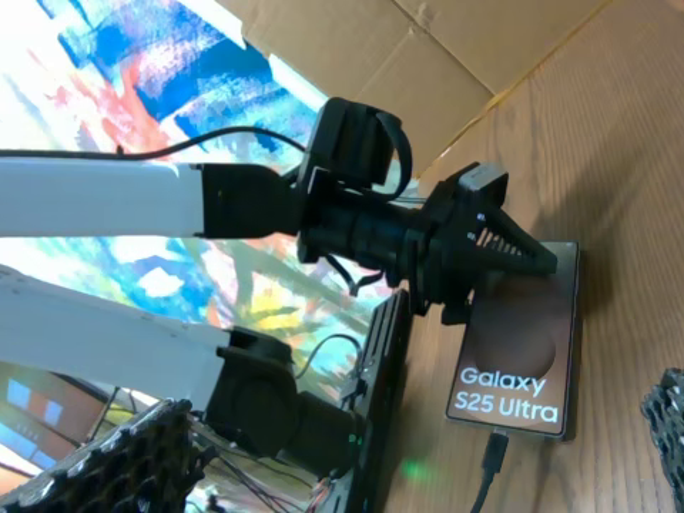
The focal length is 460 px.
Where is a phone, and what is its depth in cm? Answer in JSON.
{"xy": [513, 384], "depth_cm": 31.0}
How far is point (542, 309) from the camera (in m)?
0.329
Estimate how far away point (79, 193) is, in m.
0.307
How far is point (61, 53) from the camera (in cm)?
89.3
